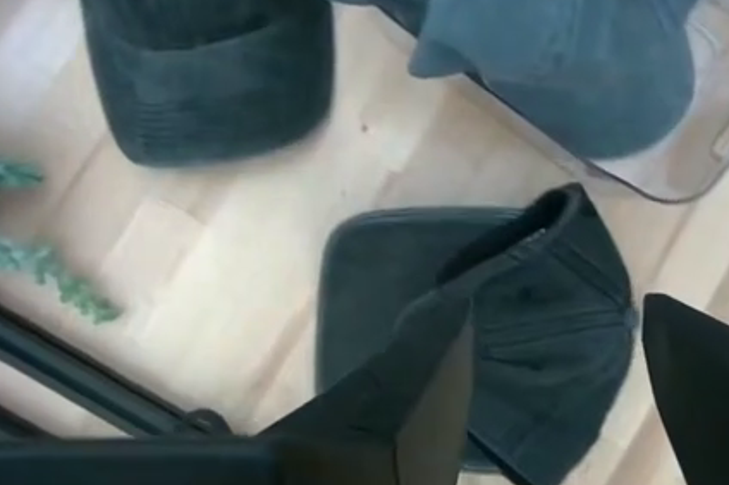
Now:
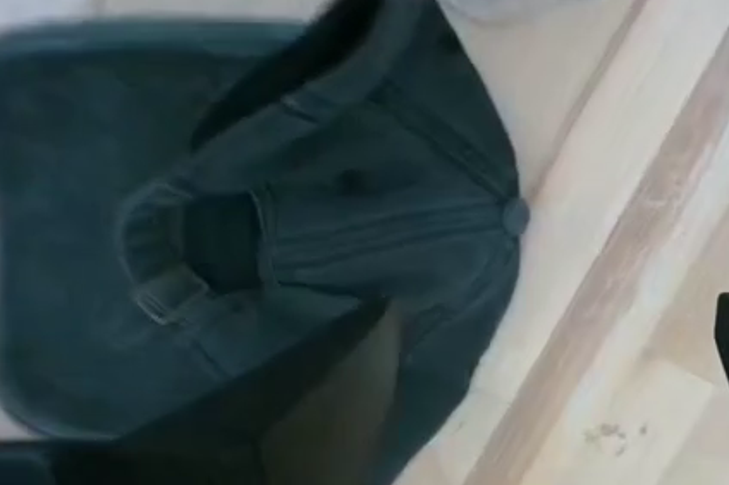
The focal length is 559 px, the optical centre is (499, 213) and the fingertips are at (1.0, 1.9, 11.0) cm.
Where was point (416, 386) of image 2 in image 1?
[560, 432]
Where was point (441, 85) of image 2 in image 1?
[582, 235]
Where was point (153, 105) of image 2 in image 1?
[430, 250]
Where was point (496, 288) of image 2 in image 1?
[617, 365]
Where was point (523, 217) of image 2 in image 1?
[635, 317]
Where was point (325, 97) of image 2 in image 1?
[530, 248]
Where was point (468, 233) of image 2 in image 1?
[601, 328]
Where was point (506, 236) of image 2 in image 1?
[625, 330]
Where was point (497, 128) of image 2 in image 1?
[617, 259]
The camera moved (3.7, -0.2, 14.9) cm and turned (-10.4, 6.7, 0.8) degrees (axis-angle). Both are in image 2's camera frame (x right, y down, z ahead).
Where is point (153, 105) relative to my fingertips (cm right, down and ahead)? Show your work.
Match in image 1: (430, 250)
Lens distortion: small
Without the rotation = (430, 250) rotated by (10.4, -6.7, -0.8) degrees = (362, 149)
Parallax in x = 362 - 153 = 209 px
Pixels from centre = 362 - 499 = -137 px
Depth = (focal length · move right - pixels from centre · move ahead) / parallax = (559 · 3.7 - (-137) · 14.9) / 209 = (2068.3 - (-2041.3)) / 209 = 4109.6 / 209 = 19.7 cm
Right of the camera = (x - centre x) · depth / focal length = (153 - 499) · 19.7 / 559 = -12.2 cm
Down from the camera = (y - centre y) · depth / focal length = (105 - 213) · 19.7 / 559 = -3.8 cm
Offset = (right, down, depth) - fingertips = (-12.2, -3.8, 19.7) - (1.0, 1.9, 11.0) = (-13.2, -5.7, 8.7) cm
Between the fingers? no
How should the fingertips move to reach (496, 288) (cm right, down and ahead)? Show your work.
Match in image 1: (617, 365)
Lens distortion: small
Without the rotation = (617, 365) rotated by (10.4, -6.7, -0.8) degrees = (549, 257)
Parallax in x = 549 - 496 = 53 px
Pixels from centre = 549 - 499 = 50 px
Depth = (focal length · move right - pixels from centre · move ahead) / parallax = (559 · 3.7 - 50 · 14.9) / 53 = (2068.3 - 745) / 53 = 1323.3 / 53 = 25.0 cm
Right of the camera = (x - centre x) · depth / focal length = (496 - 499) · 25.0 / 559 = -0.1 cm
Down from the camera = (y - centre y) · depth / focal length = (288 - 213) · 25.0 / 559 = 3.4 cm
Offset = (right, down, depth) - fingertips = (-0.1, 3.4, 25.0) - (1.0, 1.9, 11.0) = (-1.1, 1.5, 14.0) cm
Between the fingers? no
